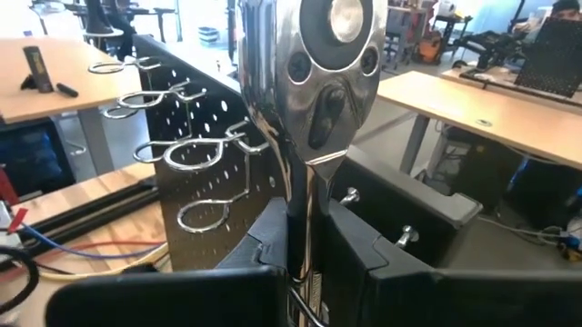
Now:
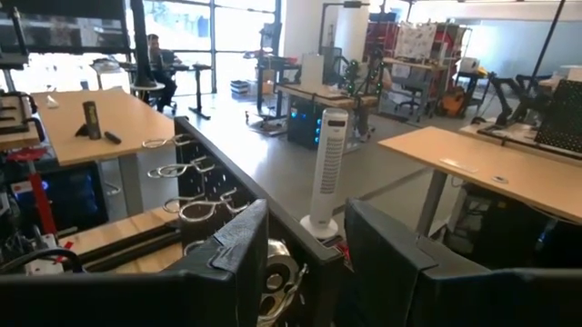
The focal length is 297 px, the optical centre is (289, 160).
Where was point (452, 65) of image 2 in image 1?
[430, 9]
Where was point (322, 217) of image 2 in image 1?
hidden
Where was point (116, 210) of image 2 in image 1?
[84, 170]
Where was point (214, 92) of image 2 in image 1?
[179, 40]
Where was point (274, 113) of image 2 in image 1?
hidden
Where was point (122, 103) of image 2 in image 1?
[73, 50]
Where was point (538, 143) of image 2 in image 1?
[518, 85]
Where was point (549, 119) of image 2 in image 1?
[530, 61]
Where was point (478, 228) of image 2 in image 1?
[456, 172]
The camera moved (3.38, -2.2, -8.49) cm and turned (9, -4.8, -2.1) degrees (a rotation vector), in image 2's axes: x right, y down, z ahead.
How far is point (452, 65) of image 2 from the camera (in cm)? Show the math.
Match in image 1: (430, 9)
Lens distortion: small
Corrected for the turn = (430, 9) rotated by (-9, 4.8, 2.1) degrees = (456, 64)
Parallax in x = 456 - 452 = 4 px, too small to triangulate
Estimated depth ≈ 469.2 cm
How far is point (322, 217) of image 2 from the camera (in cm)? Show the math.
Match in image 1: hidden, so can't triangulate
Estimated depth ≈ 216.6 cm
